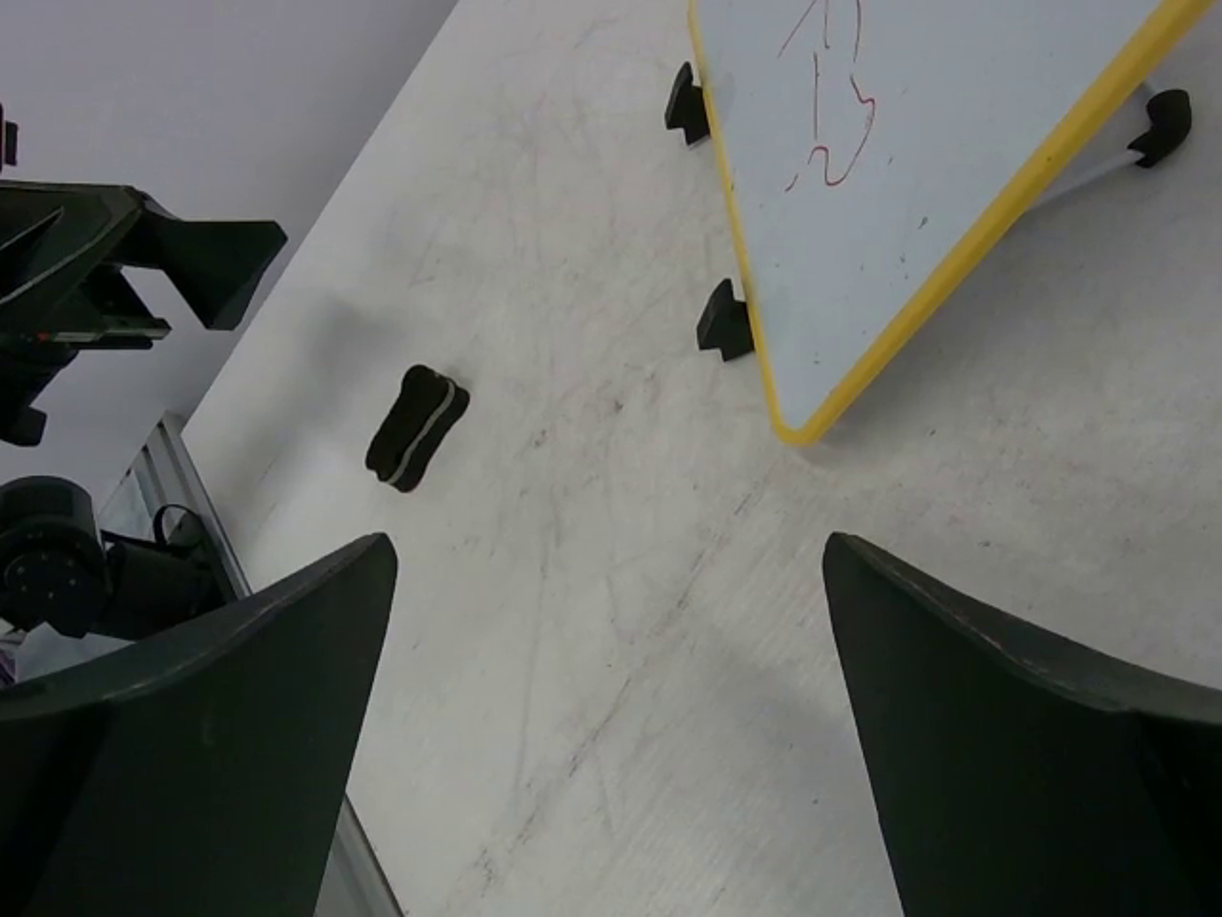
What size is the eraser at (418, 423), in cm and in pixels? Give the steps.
Real size ≈ 7.1 cm
Edge pixels: (387, 482), (444, 375)
Apparent size = √((444 - 387)² + (482 - 375)²) = 121 px
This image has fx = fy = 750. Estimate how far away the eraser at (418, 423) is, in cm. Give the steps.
Distance from the camera = focal length · real size / apparent size = 750 · 7.1 / 121 = 44.0 cm
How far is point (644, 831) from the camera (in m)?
0.268
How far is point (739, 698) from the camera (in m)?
0.267
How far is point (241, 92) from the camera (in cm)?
67.1
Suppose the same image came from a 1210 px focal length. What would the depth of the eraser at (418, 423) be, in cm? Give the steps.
Distance from the camera = focal length · real size / apparent size = 1210 · 7.1 / 121 = 71.0 cm
